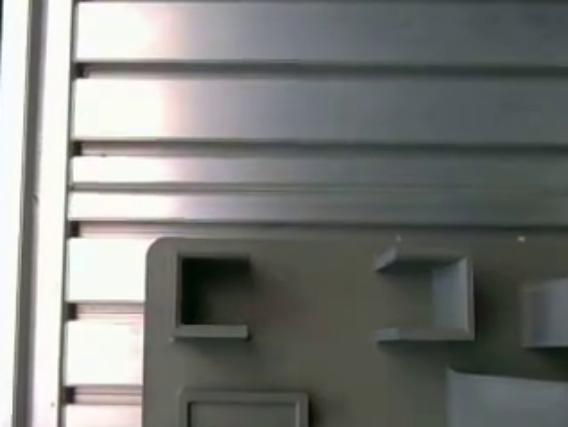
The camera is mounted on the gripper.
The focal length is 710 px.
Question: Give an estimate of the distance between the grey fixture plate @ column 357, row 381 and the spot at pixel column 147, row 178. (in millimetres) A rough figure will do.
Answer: Around 139 millimetres.

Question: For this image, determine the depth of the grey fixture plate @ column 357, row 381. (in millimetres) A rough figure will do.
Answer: About 329 millimetres from the camera.

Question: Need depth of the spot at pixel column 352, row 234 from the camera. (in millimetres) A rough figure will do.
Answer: Approximately 350 millimetres.

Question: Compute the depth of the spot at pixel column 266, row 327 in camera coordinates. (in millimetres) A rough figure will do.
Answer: Approximately 330 millimetres.

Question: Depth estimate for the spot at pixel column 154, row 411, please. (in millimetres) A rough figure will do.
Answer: Close to 318 millimetres.

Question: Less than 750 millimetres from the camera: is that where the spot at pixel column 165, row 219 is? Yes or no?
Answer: Yes

